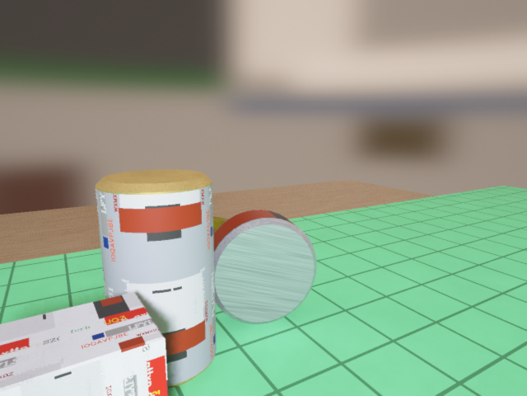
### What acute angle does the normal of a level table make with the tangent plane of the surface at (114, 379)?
approximately 0°

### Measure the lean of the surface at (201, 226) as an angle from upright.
approximately 0°

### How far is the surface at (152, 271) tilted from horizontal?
approximately 90°

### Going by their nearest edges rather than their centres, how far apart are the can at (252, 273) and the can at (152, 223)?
approximately 0.6 cm

